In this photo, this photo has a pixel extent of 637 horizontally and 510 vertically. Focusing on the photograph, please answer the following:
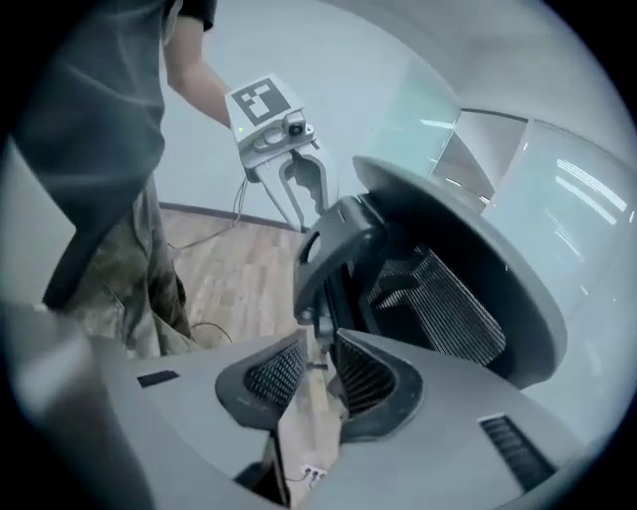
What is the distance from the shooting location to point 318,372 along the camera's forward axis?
2.582 feet

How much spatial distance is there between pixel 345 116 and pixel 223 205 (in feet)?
5.35

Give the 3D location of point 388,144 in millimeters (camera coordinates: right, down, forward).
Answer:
(752, -1191, 1349)

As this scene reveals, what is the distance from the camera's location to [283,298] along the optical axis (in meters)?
1.12

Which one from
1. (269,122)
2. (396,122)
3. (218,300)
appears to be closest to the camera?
(269,122)

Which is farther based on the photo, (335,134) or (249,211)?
(249,211)

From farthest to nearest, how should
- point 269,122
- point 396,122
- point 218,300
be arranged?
point 396,122, point 218,300, point 269,122

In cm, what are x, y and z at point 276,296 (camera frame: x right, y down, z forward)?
(-33.6, 32.7, 111.3)

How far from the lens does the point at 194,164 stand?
1185mm

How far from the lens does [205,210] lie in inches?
59.81

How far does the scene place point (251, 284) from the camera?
3.681ft

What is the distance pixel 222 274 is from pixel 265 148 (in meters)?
1.23

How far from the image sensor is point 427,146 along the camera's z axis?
133.6cm

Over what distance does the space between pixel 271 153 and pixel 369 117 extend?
1696 millimetres

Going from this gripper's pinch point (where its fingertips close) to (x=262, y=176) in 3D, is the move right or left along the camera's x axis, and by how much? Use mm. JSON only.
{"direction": "left", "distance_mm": 61}

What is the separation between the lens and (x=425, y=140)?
1290 millimetres

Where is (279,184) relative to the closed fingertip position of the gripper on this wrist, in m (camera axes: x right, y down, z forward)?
(-0.040, -0.133, 0.056)

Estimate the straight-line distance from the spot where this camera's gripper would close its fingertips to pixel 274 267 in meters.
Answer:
1.29

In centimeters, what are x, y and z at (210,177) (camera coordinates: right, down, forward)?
(-117.7, -82.1, 131.2)

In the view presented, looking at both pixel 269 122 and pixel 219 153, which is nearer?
pixel 269 122

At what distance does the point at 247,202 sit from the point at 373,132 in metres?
1.57

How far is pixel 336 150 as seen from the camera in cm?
138.5

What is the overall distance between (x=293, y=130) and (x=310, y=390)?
1073mm

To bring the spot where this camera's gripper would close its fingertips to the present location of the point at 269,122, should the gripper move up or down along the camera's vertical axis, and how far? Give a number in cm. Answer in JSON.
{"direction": "up", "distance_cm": 20.1}

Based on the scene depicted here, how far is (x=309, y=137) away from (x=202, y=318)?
3.758 feet

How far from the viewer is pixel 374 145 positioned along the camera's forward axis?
1360 millimetres
